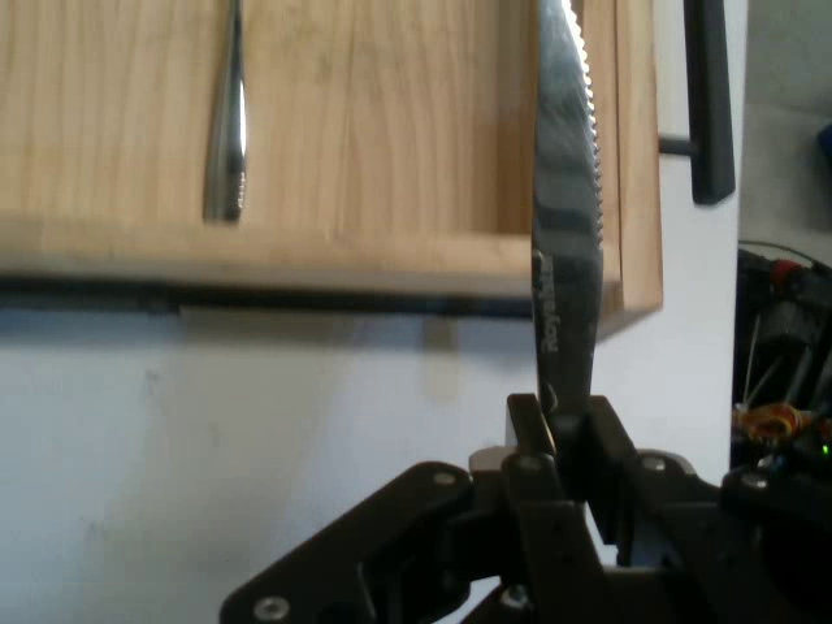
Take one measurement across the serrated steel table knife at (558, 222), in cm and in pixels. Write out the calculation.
True span ≈ 1.4 cm
Edges: (533, 222), (599, 222)
Span in the image = 599 - 533 = 66 px
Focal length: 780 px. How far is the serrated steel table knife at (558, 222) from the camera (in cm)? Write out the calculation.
Distance from the camera = focal length · true span / span in the image = 780 · 1.4 / 66 = 16.5 cm
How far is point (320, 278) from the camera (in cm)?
32.6
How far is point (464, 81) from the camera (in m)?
0.436
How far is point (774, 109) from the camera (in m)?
1.331
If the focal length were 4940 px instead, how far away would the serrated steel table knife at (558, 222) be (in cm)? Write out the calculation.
Distance from the camera = focal length · true span / span in the image = 4940 · 1.4 / 66 = 104.8 cm
